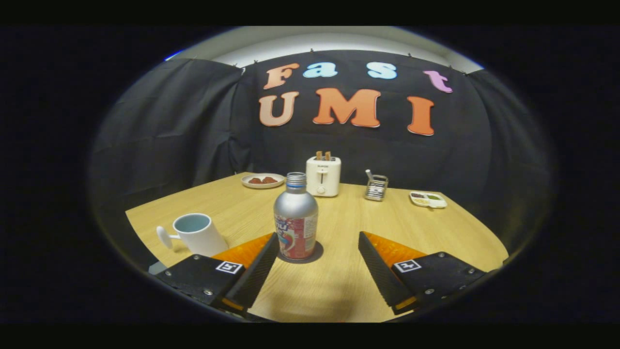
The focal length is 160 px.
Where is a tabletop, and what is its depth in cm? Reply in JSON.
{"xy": [339, 228], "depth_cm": 38.5}
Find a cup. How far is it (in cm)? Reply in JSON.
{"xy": [196, 234], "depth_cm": 17.4}
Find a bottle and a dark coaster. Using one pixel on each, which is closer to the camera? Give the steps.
Bottle: at (296, 218), depth ~ 20.0 cm
Dark coaster: at (315, 255), depth ~ 27.4 cm
Compare the depths: 20.0 < 27.4
Answer: bottle
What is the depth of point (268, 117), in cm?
87.5
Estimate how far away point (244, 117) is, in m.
0.887
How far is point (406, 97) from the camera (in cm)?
60.1
